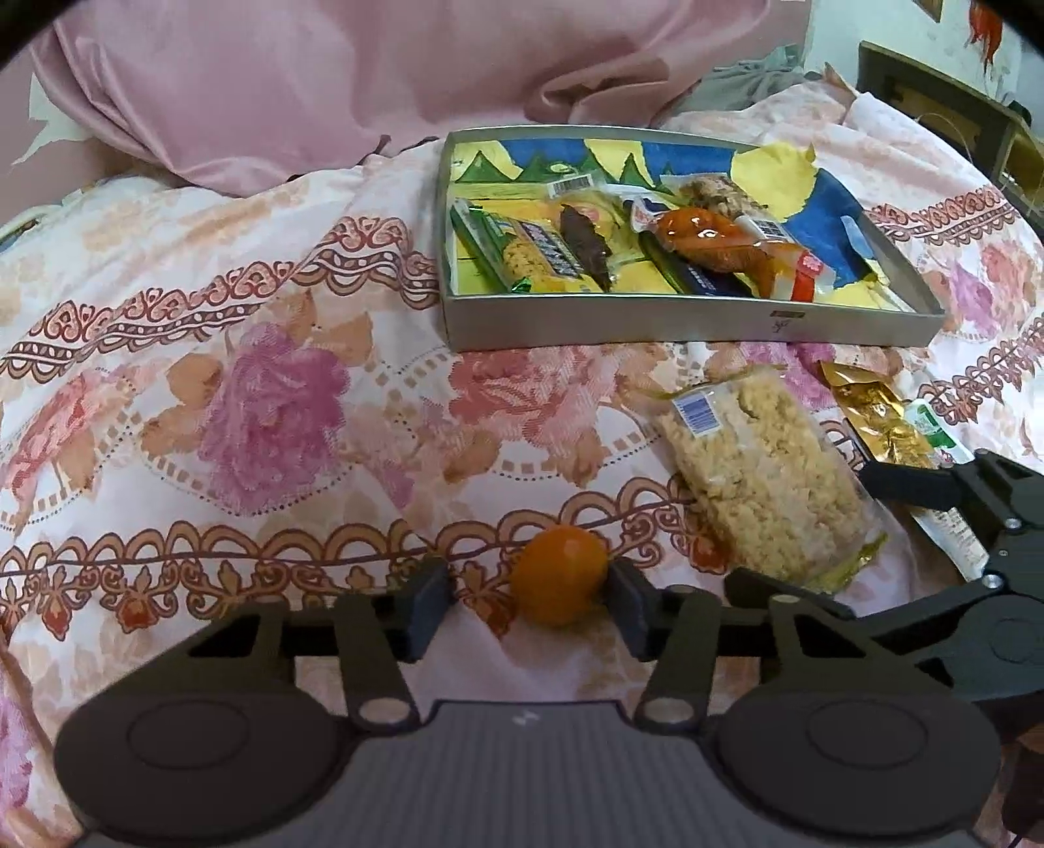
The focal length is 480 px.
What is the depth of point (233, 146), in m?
0.363
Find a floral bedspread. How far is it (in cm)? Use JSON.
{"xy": [241, 410], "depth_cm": 18.5}
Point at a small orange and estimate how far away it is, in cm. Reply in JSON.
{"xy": [560, 572], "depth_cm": 14.8}
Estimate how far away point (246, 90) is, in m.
0.353
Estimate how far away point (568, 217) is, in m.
0.306
